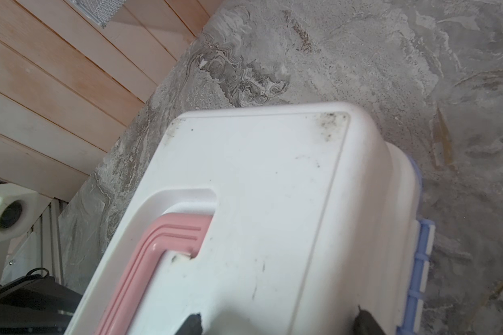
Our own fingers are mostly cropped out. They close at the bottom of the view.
Tell me how the hand must move, in its own frame, to be at the blue hinges at (x=420, y=269).
A) left 6.4 cm, up 0.3 cm and forward 2.3 cm
B) right 6.4 cm, up 0.3 cm and forward 2.3 cm
-> B
